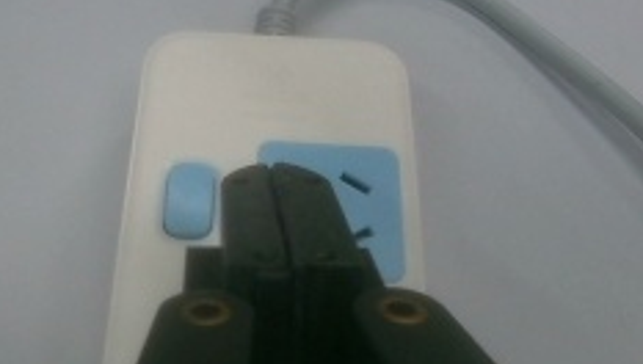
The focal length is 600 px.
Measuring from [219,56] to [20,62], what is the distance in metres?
0.073

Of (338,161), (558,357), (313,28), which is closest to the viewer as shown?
(338,161)

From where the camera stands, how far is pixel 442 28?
21.1 centimetres

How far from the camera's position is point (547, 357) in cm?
17.2

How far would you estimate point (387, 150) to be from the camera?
15.4 centimetres

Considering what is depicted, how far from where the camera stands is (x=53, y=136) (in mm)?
172

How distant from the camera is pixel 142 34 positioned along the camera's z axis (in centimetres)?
19.2

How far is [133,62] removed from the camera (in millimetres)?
187

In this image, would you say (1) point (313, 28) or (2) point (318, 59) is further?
(1) point (313, 28)

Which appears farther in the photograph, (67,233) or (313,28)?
(313,28)

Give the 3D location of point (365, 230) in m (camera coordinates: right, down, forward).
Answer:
(0.010, 0.011, 0.144)

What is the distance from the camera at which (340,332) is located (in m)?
0.081

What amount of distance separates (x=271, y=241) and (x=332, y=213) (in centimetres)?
1.2

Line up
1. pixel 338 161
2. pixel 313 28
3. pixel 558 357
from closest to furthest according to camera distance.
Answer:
pixel 338 161 → pixel 558 357 → pixel 313 28

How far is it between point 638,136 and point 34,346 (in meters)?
0.188

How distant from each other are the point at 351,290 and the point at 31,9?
0.165 metres

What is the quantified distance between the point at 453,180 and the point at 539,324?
4.5 centimetres

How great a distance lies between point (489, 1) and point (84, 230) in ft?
0.498

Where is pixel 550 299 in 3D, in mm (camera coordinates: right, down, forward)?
(62, 32, 179)

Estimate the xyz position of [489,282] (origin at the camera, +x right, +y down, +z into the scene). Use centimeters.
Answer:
(4.6, 2.8, 17.7)

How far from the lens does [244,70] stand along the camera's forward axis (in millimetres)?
158

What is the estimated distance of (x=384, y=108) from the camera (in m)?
0.159

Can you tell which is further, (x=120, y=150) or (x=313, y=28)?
(x=313, y=28)
